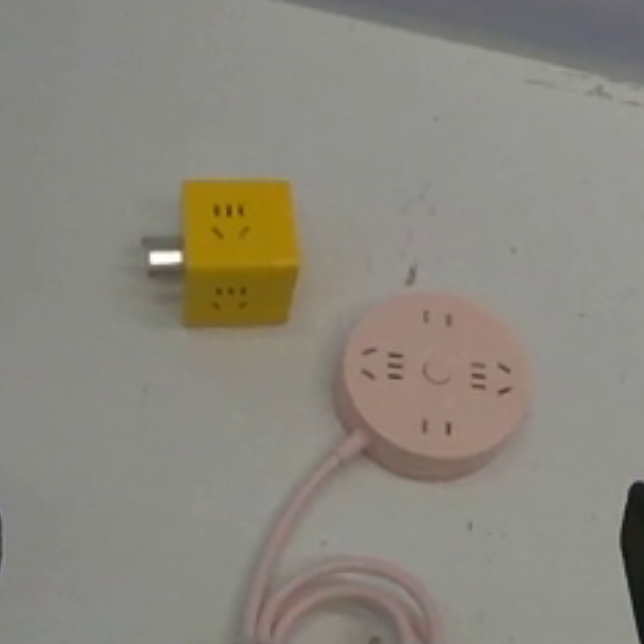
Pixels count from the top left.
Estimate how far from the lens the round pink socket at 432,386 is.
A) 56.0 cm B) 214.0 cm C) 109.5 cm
A) 56.0 cm
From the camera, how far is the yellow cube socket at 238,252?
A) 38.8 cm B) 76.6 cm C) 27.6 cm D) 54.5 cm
D) 54.5 cm
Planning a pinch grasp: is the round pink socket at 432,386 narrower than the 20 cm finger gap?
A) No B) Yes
B) Yes
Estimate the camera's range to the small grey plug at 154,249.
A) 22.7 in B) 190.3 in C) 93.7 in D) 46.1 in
A) 22.7 in
